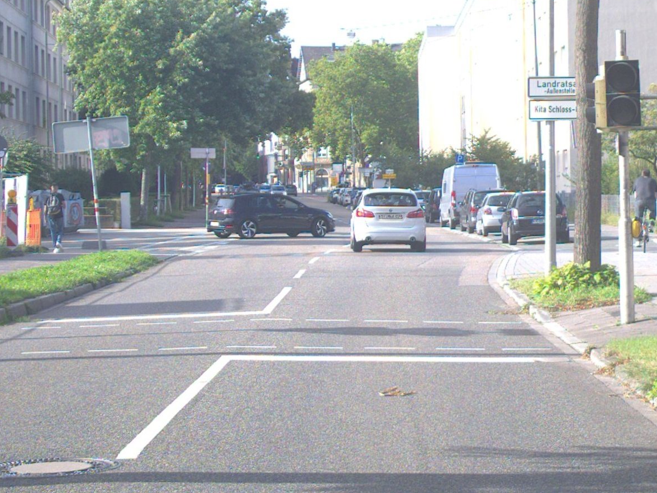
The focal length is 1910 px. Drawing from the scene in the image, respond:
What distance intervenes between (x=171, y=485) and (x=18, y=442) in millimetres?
2455

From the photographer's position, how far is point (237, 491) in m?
10.2

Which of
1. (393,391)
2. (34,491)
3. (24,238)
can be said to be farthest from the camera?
(24,238)

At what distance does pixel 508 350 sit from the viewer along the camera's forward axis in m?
20.1

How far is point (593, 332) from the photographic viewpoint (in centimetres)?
2221

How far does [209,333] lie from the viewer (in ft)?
74.2

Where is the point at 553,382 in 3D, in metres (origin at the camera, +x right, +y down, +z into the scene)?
(1.96, 1.17, 16.60)

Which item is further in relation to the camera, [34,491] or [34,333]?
[34,333]

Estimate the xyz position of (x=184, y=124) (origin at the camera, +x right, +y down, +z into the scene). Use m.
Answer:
(-5.96, -5.00, 79.55)

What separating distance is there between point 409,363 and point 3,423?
5.67 metres

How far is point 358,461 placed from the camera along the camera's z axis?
37.4 ft

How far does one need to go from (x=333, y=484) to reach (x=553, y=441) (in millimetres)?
2524

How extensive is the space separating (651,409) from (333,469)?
427 centimetres

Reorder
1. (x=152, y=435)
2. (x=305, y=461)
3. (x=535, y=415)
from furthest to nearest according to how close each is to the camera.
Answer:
(x=535, y=415) > (x=152, y=435) > (x=305, y=461)

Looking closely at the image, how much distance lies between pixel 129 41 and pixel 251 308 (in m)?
53.6

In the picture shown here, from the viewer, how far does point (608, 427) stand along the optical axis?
13215 millimetres

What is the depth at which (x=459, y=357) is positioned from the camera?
19.3 m

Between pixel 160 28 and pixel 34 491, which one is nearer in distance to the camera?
pixel 34 491

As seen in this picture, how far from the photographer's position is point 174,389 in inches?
626

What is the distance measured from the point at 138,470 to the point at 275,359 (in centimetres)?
801

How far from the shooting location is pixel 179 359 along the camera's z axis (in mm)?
19204

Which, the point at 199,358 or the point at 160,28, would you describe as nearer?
the point at 199,358

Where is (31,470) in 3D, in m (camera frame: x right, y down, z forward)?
(-1.71, 1.28, 11.09)
